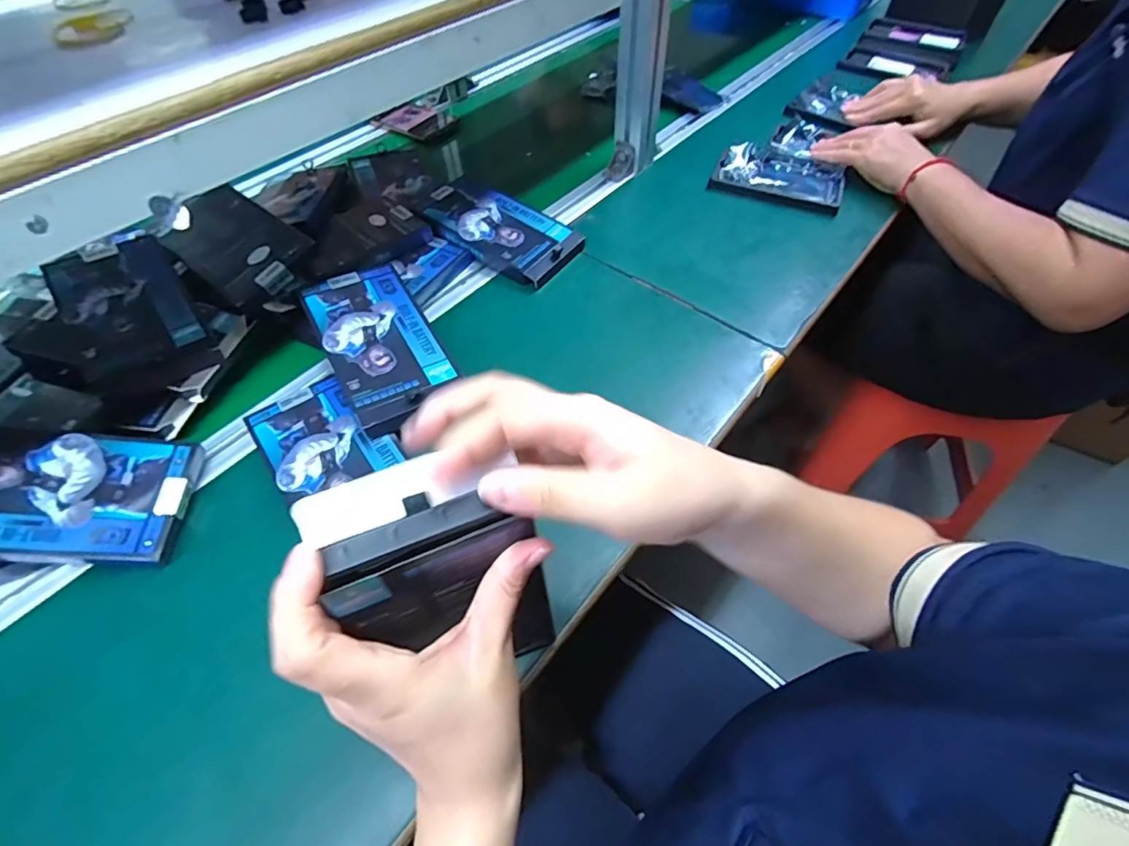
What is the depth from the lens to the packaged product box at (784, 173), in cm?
67.0
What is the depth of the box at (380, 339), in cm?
46.6
